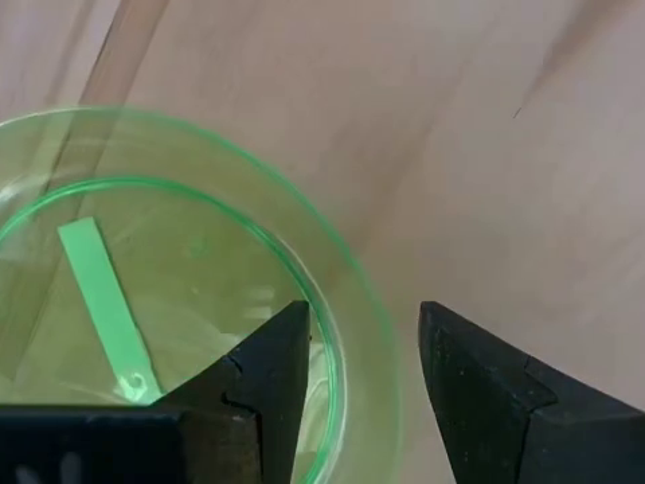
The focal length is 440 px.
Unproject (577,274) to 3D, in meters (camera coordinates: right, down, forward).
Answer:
(0.076, 0.010, 0.127)

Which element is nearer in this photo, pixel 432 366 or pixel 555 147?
pixel 432 366

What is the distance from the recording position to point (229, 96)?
5.09 inches

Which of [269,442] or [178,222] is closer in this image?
[269,442]

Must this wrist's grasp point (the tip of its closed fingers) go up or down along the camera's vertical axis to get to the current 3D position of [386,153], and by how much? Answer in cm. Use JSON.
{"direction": "up", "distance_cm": 4.6}

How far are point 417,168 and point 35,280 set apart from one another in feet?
0.424

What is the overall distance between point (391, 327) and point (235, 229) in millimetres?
57

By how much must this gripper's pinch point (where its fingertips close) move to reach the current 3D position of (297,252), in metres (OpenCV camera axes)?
(-0.020, -0.017, 0.025)

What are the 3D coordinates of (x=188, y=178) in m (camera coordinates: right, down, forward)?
(-0.041, -0.020, 0.135)

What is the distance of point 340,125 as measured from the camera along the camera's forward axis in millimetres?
127

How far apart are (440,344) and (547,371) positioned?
0.075ft

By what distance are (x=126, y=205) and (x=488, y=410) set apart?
0.390 ft

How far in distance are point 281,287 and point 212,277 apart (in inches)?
0.87

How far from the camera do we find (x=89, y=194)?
13.9cm

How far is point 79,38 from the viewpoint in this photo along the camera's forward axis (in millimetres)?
131

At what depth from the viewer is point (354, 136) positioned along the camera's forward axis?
12.7 cm

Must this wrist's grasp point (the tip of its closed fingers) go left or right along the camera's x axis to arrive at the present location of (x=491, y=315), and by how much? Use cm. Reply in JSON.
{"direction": "right", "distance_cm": 3.9}

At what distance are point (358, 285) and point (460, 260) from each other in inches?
1.25

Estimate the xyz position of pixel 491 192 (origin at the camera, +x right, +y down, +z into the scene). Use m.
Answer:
(0.049, -0.014, 0.126)

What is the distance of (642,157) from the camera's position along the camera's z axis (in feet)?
0.393

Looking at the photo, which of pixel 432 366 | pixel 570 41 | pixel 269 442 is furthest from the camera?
pixel 570 41

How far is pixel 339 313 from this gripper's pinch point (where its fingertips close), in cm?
2.8

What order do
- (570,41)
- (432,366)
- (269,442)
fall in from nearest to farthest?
(269,442)
(432,366)
(570,41)

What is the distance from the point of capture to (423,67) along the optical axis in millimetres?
122

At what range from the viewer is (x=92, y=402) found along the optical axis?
151mm

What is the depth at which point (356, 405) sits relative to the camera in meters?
0.140

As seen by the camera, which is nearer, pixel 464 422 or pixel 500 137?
pixel 464 422
